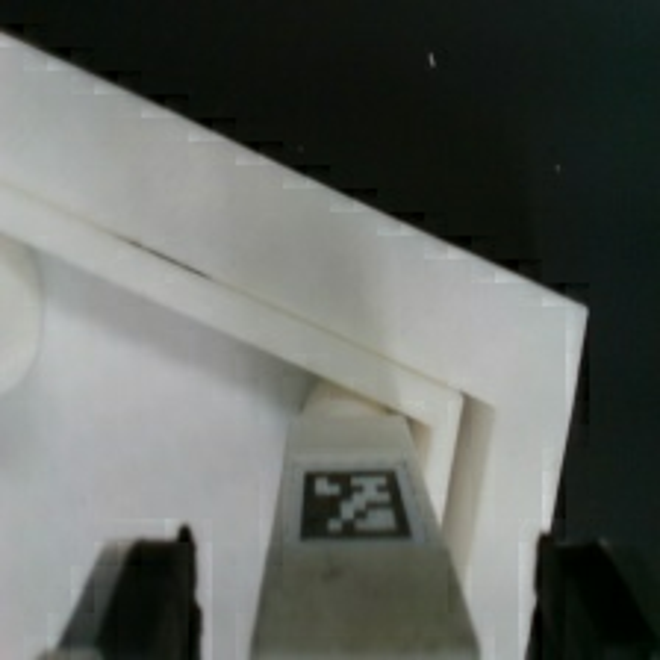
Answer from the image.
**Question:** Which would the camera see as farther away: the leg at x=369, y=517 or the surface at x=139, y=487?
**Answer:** The surface at x=139, y=487.

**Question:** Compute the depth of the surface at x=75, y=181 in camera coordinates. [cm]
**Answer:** Roughly 11.7 centimeters.

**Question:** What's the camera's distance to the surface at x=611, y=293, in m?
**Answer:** 0.150 meters, roughly.

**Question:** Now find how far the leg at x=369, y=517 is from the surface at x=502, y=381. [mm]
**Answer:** It's about 62 millimeters.

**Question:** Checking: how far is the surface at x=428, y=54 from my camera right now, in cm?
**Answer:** Around 14.3 centimeters.

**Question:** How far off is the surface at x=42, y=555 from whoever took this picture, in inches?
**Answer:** Close to 6.0 inches.

